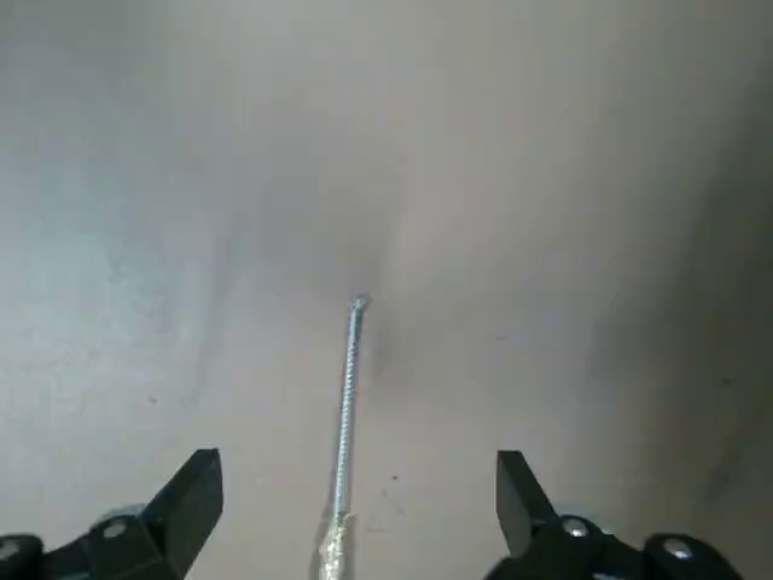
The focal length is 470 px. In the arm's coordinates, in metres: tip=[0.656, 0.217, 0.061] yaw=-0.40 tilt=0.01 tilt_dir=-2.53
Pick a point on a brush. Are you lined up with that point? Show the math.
Brush: pixel (347, 400)
Where the gripper would land: (370, 400)
Error right in the picture ≈ -0.010 m
Error up in the picture ≈ -0.001 m
Picture right, in the arm's axes = (cos(yaw), sin(yaw)) = (cos(-0.40), sin(-0.40)) = (0.921, -0.389)
Picture up, in the arm's axes = (-sin(yaw), cos(yaw)) = (0.389, 0.921)
Move = error right * picture right + error up * picture up = -0.010 * (0.921, -0.389) + (-0.001) * (0.389, 0.921) = (-0.010, 0.003) m
New position = tip + move = (0.656, 0.217) + (-0.010, 0.003) = (0.646, 0.220) m
Distance to move = sqrt((-0.010)^2 + 0.003^2) = 0.010 m
Lined up (within 0.02 m)? 0.010 < 0.02, so yes
